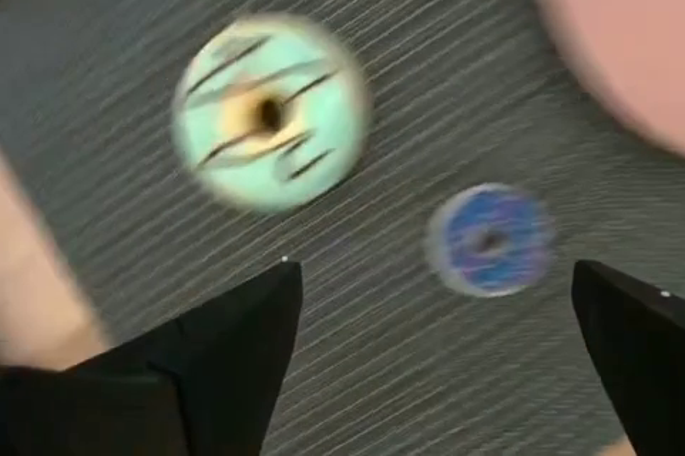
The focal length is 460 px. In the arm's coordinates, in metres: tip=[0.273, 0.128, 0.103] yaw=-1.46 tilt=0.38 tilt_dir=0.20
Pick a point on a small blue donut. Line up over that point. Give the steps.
Small blue donut: pixel (489, 240)
Going straight down, the gripper lands at: (430, 250)
Gap right in the picture ≈ 0.025 m
Gap up in the picture ≈ 0.006 m
Picture right, in the arm's axes = (cos(yaw), sin(yaw)) = (cos(-1.46), sin(-1.46)) = (0.111, -0.994)
Picture up, in the arm's axes = (-sin(yaw), cos(yaw)) = (0.994, 0.111)
Move = gap right · picture right + gap up · picture up = 0.025 · (0.111, -0.994) + 0.006 · (0.994, 0.111) = (0.009, -0.024) m
New position = tip + move = (0.273, 0.128) + (0.009, -0.024) = (0.282, 0.104) m
Length of the move = √(0.009² + (-0.024)²) = 0.026 m
Already lined up (within 0.02 m)? 0.026 ≥ 0.02, so no
